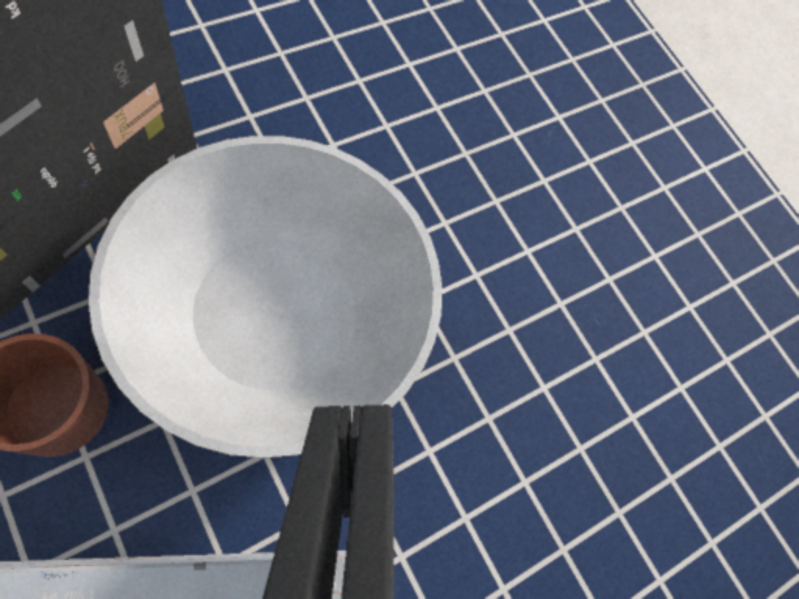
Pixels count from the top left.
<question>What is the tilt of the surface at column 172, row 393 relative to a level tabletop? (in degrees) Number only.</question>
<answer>56</answer>
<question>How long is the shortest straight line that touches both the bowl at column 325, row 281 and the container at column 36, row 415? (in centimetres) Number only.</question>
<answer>0.8</answer>
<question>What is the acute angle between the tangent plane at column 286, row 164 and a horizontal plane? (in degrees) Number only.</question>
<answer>62</answer>
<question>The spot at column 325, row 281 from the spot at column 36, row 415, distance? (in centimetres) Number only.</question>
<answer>10.8</answer>
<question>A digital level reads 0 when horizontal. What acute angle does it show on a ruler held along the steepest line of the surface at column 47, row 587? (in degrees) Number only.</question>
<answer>0</answer>
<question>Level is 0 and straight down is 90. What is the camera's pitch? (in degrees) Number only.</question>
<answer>67</answer>
